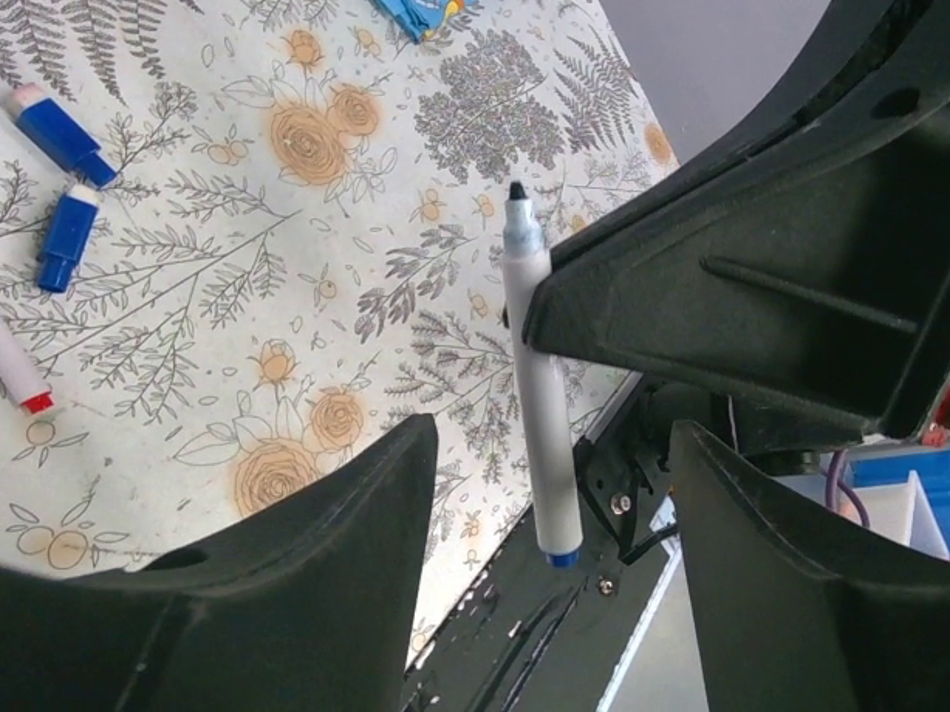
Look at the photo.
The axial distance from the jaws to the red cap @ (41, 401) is 5 centimeters.
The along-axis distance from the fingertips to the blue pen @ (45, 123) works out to 14 centimeters.
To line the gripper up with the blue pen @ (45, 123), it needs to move 19 centimeters left.
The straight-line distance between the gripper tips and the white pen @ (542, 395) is 2 centimeters.
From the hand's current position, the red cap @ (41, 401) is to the left.
